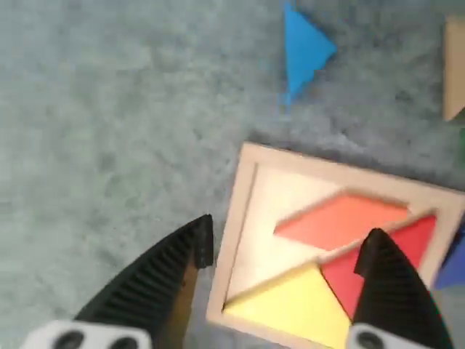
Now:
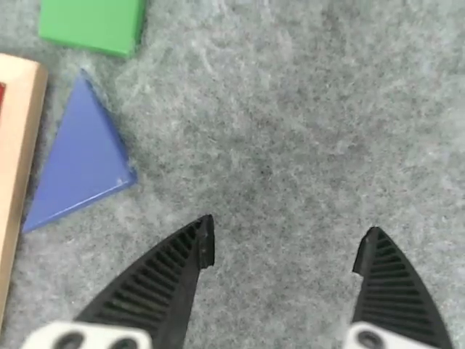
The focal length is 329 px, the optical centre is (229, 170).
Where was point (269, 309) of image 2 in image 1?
out of view
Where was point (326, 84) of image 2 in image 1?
out of view
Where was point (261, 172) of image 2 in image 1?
out of view
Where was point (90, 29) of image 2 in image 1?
out of view
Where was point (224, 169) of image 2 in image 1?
out of view
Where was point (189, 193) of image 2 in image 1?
out of view
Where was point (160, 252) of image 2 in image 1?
on the gripper
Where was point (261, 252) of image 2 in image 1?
out of view
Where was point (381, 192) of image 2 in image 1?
out of view
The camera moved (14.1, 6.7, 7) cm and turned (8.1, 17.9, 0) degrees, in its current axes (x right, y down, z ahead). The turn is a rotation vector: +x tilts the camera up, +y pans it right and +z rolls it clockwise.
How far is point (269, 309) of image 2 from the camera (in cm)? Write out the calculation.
Same point in image 1: out of view, so can't triangulate
Depth ~ 14.9 cm
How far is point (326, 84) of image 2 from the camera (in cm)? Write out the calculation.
Same point in image 1: out of view, so can't triangulate
Depth ~ 14.5 cm
